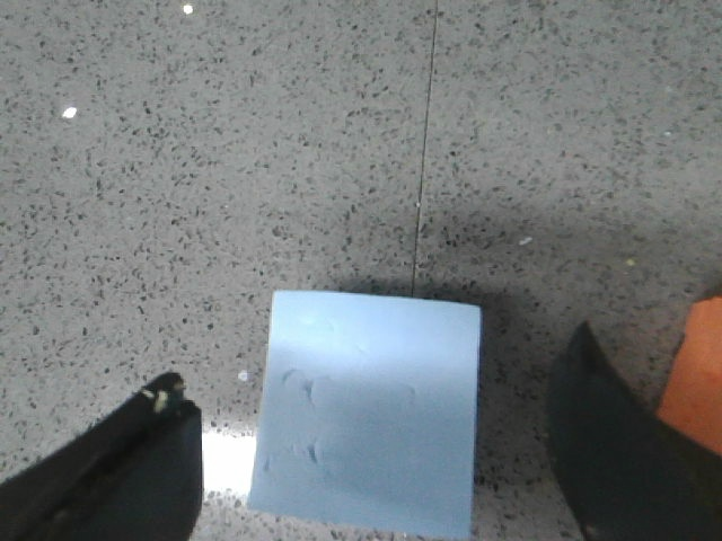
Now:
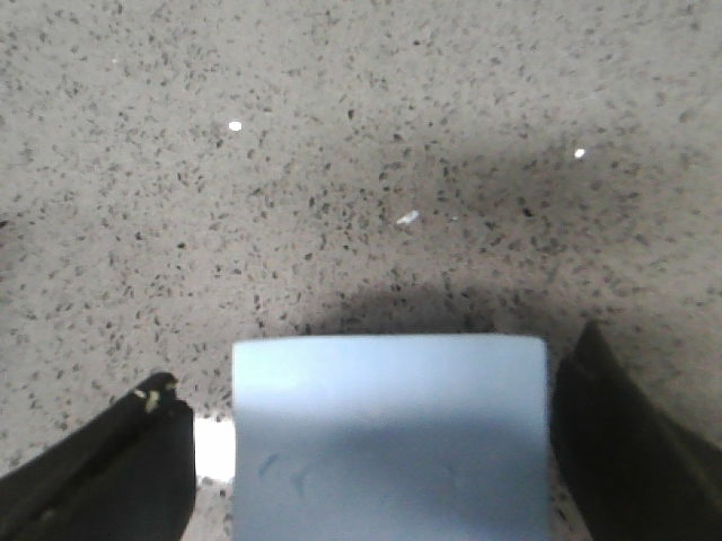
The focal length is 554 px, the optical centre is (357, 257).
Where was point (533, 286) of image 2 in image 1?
[144, 159]
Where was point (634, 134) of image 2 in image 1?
[222, 62]
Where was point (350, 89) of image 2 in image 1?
[42, 26]
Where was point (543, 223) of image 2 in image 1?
[156, 118]
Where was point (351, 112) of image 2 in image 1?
[40, 41]
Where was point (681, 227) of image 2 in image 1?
[244, 122]
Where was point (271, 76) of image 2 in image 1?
out of view
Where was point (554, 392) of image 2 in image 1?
on the gripper
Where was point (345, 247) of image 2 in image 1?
[23, 131]
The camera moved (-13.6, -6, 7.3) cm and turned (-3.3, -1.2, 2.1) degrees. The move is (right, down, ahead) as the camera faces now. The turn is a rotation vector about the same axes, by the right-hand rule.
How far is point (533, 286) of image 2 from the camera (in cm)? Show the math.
Match in image 1: (144, 159)
Lens distortion: small
Corrected for the turn = (144, 159) rotated by (3.3, 1.2, -2.1) degrees = (151, 134)
Shift in x = 151 - 533 = -382 px
Pixels from centre = 151 - 357 = -206 px
Depth = (focal length * move right - pixels from centre * move ahead) / shift = (554 * (-13.6) - (-206) * 7.3) / (-382) = (-7534.4 - (-1503.8)) / (-382) = -6030.6 / (-382) = 15.8 cm
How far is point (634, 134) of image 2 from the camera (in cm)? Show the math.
Match in image 1: (222, 62)
Lens distortion: small
Corrected for the turn = (222, 62) rotated by (3.3, 1.2, -2.1) degrees = (224, 31)
Shift in x = 224 - 634 = -410 px
Pixels from centre = 224 - 357 = -133 px
Depth = (focal length * move right - pixels from centre * move ahead) / shift = (554 * (-13.6) - (-133) * 7.3) / (-410) = (-7534.4 - (-970.9)) / (-410) = -6563.5 / (-410) = 16.0 cm
